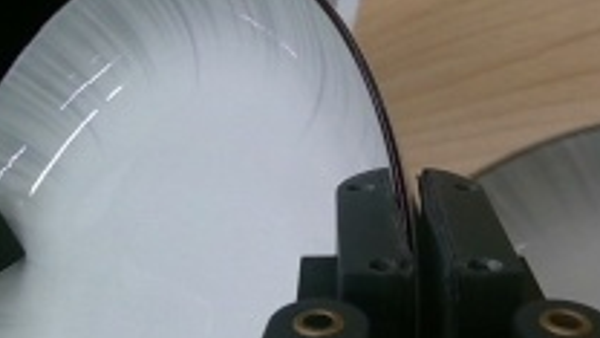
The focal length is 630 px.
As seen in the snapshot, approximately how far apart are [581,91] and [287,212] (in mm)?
103

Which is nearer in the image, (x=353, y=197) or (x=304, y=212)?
(x=353, y=197)

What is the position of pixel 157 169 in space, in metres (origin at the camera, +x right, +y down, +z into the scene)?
(-0.041, 0.000, 0.185)

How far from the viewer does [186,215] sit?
17.7 cm

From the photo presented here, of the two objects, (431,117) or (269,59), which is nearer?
(269,59)

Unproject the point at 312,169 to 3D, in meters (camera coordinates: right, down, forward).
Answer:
(0.003, 0.000, 0.147)

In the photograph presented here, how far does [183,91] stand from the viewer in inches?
7.11

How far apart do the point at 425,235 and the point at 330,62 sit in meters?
0.059

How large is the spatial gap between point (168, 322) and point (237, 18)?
0.084 metres

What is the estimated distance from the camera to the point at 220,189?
17.1 centimetres

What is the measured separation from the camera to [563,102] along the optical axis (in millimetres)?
192

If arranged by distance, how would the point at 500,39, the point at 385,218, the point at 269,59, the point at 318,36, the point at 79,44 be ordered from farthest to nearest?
1. the point at 500,39
2. the point at 79,44
3. the point at 269,59
4. the point at 318,36
5. the point at 385,218

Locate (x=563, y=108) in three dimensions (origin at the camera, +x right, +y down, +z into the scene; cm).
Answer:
(8.3, -1.9, 19.1)

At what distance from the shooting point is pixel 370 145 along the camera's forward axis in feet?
0.408

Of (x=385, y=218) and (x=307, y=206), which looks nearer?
(x=385, y=218)

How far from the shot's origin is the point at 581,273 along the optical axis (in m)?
0.155

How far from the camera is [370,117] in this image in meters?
0.120

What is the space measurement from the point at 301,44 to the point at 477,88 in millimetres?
94

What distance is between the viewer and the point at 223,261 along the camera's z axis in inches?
6.58

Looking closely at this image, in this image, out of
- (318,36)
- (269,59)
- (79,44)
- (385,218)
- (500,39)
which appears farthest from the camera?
(500,39)

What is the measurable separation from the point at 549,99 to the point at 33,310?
0.575 ft

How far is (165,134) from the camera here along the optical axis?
0.605 ft
